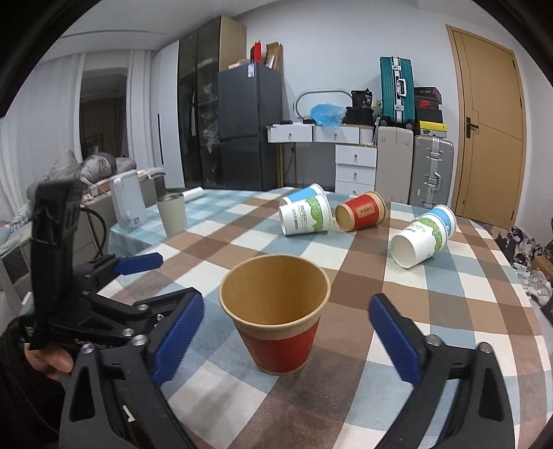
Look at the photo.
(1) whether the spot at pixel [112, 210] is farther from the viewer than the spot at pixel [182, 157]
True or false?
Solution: False.
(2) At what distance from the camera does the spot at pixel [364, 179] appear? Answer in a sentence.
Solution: The distance between the camera and the spot at pixel [364, 179] comes out to 5.3 ft.
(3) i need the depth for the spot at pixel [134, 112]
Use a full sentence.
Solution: The camera sees the spot at pixel [134, 112] at a depth of 6.9 ft.
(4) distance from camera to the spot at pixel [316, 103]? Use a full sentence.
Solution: Measured from the camera, the spot at pixel [316, 103] is 6.0 ft away.
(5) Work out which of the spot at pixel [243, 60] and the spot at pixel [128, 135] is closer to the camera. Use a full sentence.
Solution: Of the spot at pixel [243, 60] and the spot at pixel [128, 135], the shallower in depth is the spot at pixel [243, 60].
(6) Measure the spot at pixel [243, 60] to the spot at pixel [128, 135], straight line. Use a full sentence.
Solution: The Euclidean distance from the spot at pixel [243, 60] to the spot at pixel [128, 135] measures 6.7 ft.
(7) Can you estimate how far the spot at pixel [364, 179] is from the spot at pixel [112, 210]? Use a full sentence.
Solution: As the crow flies, the spot at pixel [112, 210] to the spot at pixel [364, 179] is 5.8 ft.
